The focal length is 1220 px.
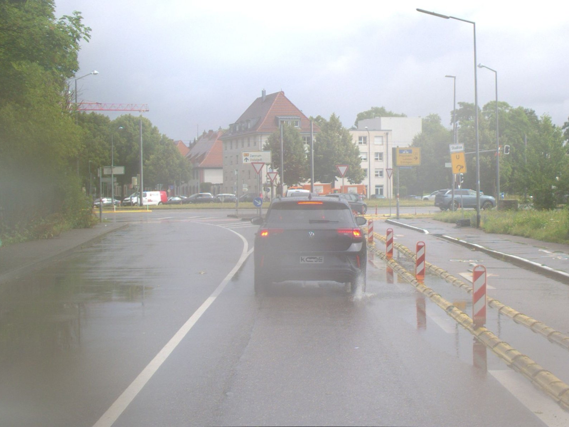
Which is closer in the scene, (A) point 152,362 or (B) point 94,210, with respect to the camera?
(A) point 152,362

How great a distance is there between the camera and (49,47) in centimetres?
2216

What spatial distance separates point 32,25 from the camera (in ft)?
71.0

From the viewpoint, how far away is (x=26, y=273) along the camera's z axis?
25902 mm

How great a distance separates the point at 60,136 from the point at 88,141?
11.3 feet

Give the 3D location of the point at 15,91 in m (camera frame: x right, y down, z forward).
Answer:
(-4.74, -2.14, 21.58)

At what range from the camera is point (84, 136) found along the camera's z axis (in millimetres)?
32480

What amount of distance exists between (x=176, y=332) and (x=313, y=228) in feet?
12.6

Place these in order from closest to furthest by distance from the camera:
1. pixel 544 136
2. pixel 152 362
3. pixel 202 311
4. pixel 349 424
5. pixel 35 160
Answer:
pixel 349 424, pixel 152 362, pixel 202 311, pixel 35 160, pixel 544 136

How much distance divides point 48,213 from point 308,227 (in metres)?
29.7

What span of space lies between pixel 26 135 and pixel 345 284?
12127mm

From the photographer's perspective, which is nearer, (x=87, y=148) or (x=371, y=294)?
(x=371, y=294)

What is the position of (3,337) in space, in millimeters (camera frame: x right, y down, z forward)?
(-8079, 3550, 35188)

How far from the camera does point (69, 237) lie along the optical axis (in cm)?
4684

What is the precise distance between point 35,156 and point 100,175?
39149 mm

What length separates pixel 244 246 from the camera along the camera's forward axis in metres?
18.2

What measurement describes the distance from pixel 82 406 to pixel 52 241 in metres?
35.2

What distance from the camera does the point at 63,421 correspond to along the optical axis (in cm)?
893

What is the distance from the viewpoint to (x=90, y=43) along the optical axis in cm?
2191

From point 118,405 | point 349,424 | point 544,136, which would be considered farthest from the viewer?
point 544,136

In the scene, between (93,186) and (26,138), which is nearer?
(26,138)

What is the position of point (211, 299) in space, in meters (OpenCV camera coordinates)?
(-1.09, 1.29, 18.35)

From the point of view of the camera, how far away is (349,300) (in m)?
18.2
